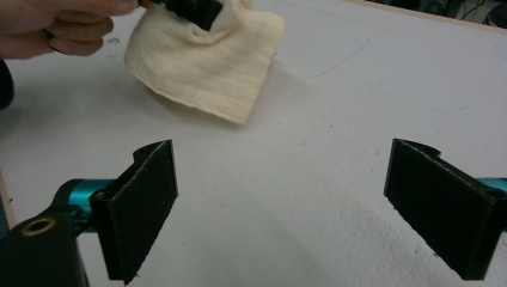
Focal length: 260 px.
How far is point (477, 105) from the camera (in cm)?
22.5
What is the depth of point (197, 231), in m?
0.160
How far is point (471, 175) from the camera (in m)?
0.175
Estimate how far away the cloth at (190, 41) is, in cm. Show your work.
True span: about 11.6 cm
Edges: (140, 21), (266, 72)
Apparent span = sqrt((266 - 140)^2 + (72 - 21)^2) = 136 px
Depth = focal length * true span / apparent span = 260 * 11.6 / 136 = 22.2 cm
